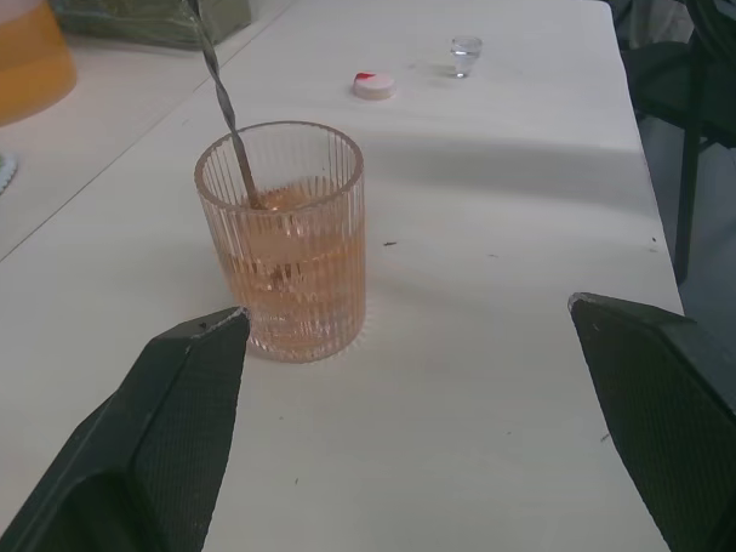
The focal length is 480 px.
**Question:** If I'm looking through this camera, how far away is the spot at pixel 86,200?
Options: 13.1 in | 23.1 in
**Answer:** 13.1 in

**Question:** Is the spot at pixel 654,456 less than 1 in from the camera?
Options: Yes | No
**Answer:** No

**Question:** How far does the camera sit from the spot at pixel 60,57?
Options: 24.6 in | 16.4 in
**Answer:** 16.4 in

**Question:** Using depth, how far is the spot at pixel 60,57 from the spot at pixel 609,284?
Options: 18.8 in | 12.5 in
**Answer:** 18.8 in

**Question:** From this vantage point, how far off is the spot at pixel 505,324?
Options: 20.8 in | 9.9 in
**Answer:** 9.9 in

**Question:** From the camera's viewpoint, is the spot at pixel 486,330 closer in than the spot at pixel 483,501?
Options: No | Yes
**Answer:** No

